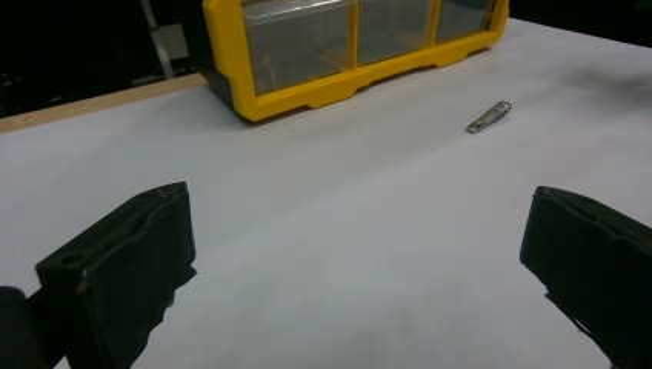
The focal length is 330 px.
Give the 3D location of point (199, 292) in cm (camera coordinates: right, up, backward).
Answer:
(-6.9, -6.0, -18.2)

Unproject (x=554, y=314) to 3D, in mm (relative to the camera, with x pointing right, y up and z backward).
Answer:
(118, -67, -169)

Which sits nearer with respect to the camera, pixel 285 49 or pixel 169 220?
pixel 169 220

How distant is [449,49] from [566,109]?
0.152m

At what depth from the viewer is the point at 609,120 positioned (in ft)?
1.042

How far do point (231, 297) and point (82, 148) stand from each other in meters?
0.221

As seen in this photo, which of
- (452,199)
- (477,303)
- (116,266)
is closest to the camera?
(116,266)

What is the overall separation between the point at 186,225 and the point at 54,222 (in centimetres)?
20.4

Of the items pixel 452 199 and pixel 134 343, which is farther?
pixel 452 199

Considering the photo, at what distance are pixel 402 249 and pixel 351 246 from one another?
0.031 metres

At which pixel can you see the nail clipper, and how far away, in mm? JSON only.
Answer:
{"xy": [489, 117], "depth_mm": 309}

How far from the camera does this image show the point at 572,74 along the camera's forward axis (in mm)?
403

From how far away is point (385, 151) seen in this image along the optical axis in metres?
0.283

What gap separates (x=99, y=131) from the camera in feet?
1.040

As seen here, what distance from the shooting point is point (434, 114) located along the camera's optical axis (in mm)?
332

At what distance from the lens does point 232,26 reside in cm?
25.8

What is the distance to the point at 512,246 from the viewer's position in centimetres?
20.4

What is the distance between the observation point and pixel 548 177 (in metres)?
0.254
